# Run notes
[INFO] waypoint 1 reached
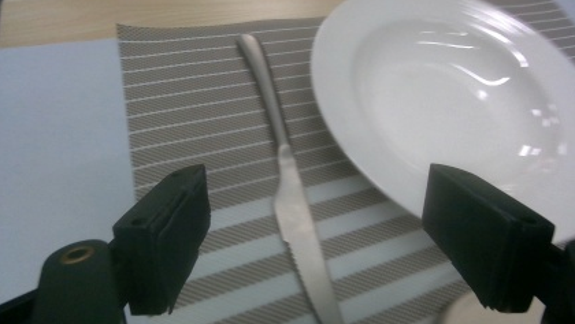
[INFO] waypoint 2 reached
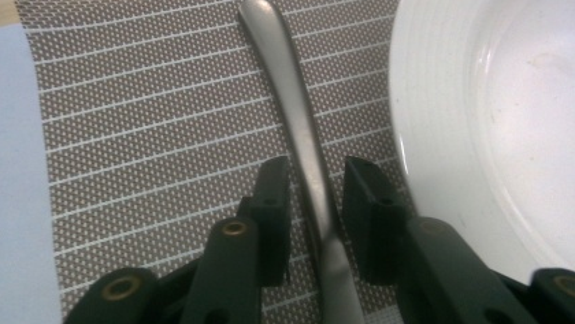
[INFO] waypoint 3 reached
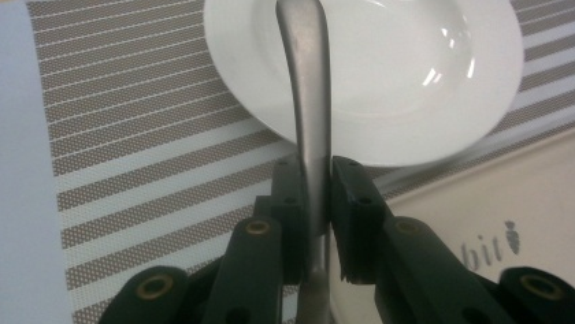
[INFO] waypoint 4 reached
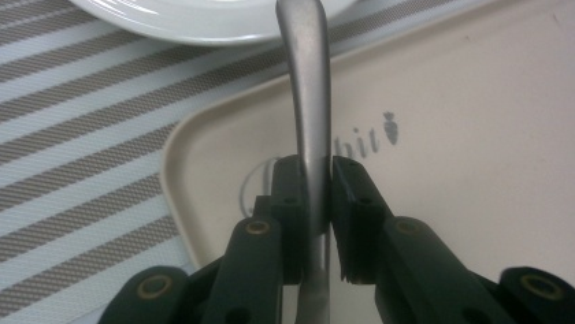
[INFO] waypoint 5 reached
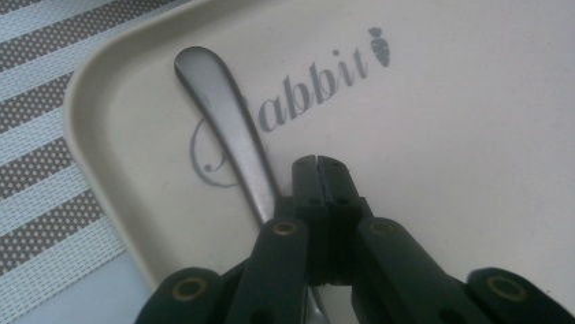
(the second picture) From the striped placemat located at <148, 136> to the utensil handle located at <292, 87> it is 5.9 centimeters.
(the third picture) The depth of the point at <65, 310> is 15.8 centimeters.
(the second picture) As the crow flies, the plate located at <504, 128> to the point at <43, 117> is 17.9 centimeters.
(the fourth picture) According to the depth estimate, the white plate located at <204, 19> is 15.1 centimeters from the camera.
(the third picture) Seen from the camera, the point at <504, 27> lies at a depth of 20.2 centimeters.
